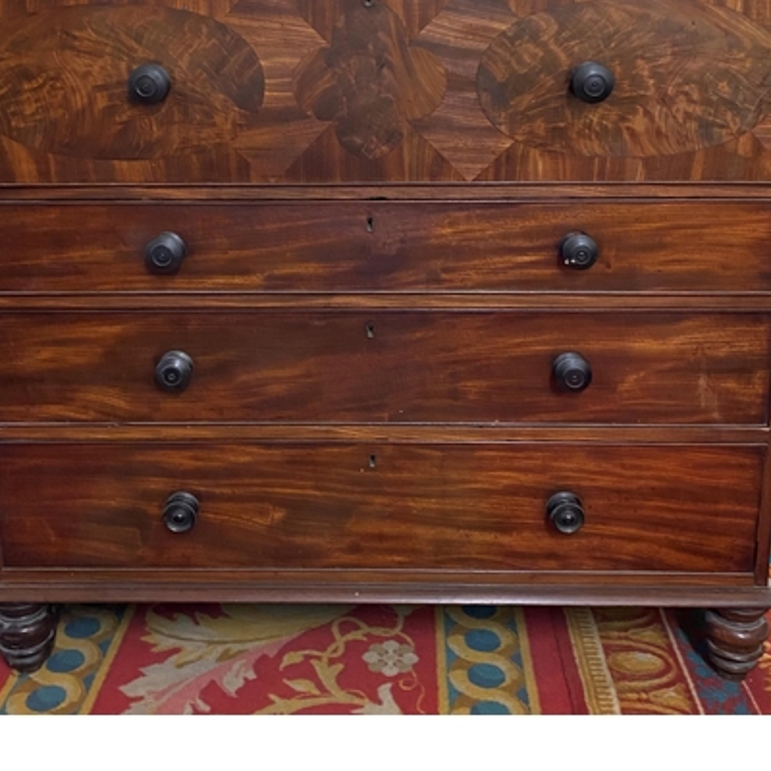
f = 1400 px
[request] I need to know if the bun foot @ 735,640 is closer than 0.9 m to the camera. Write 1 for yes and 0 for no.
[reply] 0
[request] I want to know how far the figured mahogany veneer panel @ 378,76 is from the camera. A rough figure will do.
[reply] 1.9 m
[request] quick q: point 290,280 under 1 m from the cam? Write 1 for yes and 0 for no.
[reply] 0
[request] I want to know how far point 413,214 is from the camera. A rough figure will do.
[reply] 2.0 m
